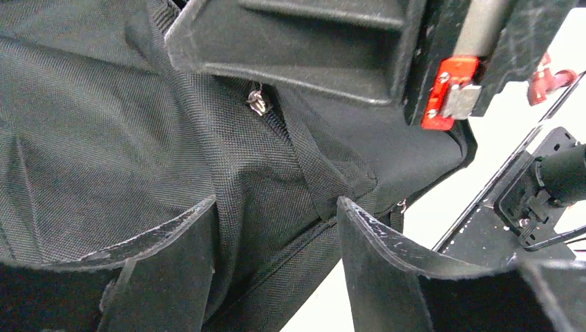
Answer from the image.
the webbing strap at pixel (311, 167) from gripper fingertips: 2.5 cm
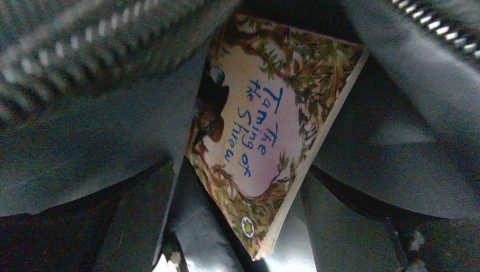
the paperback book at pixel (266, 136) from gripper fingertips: 2.7 cm
